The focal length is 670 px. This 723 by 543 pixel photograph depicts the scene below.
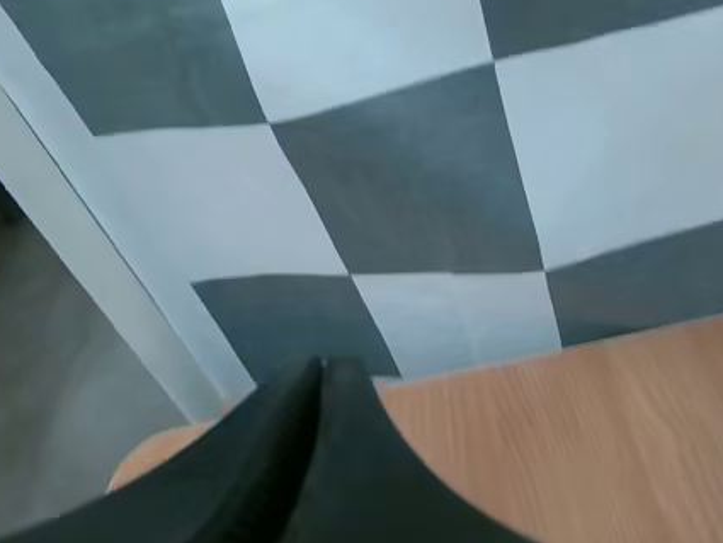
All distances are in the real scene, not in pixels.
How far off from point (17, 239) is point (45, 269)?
1.092ft

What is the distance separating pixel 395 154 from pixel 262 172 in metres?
0.100

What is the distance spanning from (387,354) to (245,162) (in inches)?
9.11

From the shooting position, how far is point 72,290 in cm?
218.2

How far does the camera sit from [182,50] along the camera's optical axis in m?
0.422

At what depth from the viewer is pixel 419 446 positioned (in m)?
0.504

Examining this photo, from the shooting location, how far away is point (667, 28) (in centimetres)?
39.8

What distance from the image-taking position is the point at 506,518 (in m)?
0.445

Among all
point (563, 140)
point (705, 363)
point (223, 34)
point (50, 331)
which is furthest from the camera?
point (50, 331)

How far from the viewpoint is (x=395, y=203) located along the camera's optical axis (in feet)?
1.573

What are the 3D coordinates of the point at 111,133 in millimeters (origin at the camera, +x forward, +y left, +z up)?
(488, 183, 102)

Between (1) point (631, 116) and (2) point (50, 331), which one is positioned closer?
(1) point (631, 116)

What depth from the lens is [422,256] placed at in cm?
50.8

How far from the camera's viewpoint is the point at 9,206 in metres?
2.784

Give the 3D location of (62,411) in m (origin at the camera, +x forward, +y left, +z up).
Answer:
(1.781, 0.772, -0.357)

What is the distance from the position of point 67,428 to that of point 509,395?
1513mm

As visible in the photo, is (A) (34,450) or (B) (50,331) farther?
(B) (50,331)

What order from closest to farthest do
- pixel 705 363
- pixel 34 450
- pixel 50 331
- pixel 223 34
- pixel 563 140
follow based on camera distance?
pixel 223 34 → pixel 563 140 → pixel 705 363 → pixel 34 450 → pixel 50 331

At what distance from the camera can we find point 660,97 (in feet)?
1.389

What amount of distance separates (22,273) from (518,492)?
2.298m

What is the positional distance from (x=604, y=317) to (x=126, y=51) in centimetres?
39.9

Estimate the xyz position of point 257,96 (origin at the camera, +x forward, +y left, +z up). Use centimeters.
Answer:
(43.5, 6.9, 11.6)
